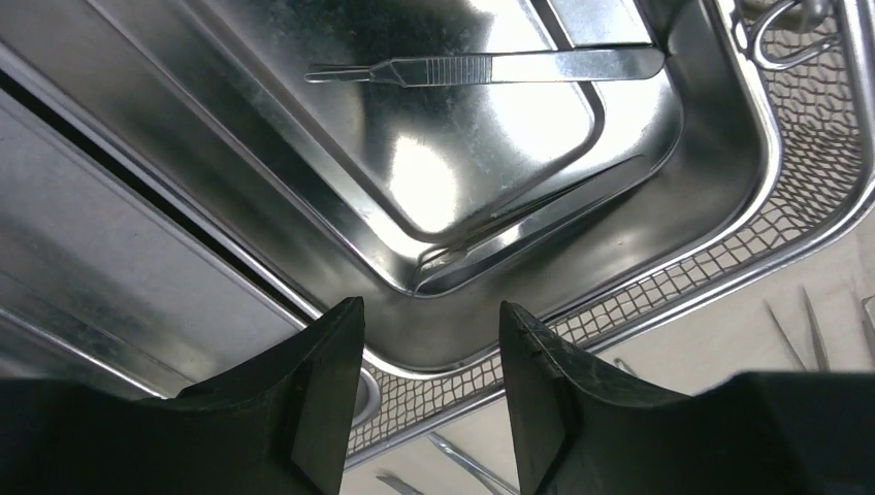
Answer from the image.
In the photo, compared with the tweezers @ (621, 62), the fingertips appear lower.
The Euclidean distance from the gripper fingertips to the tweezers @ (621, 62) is 0.111 m.
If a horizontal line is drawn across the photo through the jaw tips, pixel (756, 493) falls below it.
